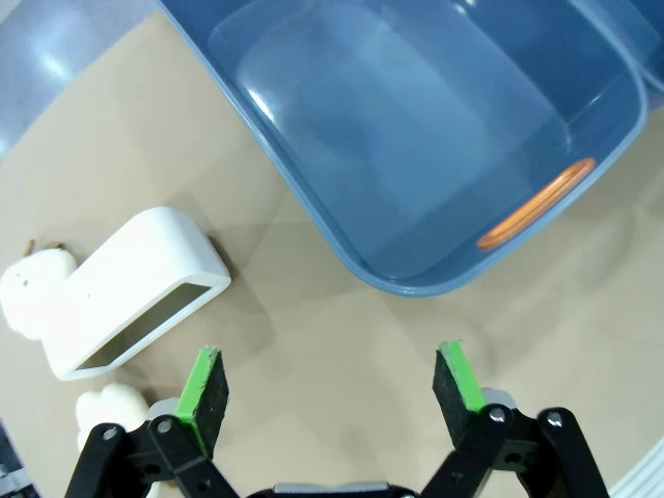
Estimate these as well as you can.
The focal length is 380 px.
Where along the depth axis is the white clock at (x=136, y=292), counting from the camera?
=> 186 mm
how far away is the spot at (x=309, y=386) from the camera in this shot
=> 241 mm
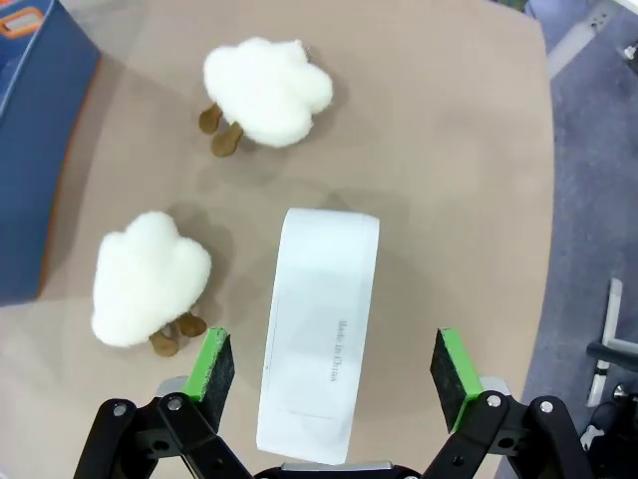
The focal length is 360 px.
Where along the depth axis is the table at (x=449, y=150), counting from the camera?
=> 241 mm
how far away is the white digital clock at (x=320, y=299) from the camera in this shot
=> 167 mm
